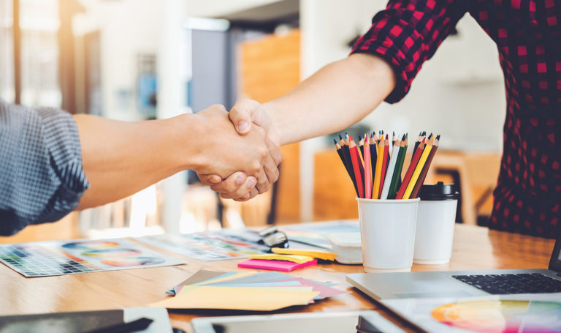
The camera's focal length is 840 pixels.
Depth of the green pencil at (397, 170) from the viewer? A rough figure will do. Tell me briefly.

Close to 1067 mm.

32 mm wide hole, the colored pencil holder at (388, 233) pass or not

no

What is the longest measurement of the white paper cup at (435, 224)? A rough figure will do. Tell me briefly.

It measures roughly 113 mm.

Q: distance between the pink sticky note at (275, 264) and the white paper cup at (435, 224)? A rough figure will do. Tell me briefly.

Roughly 227 mm.

Say how far the colored pencil holder at (388, 233) is from the green pencil at (397, 170). A rough figure will do. Tell me briefly.

The distance is about 82 mm.

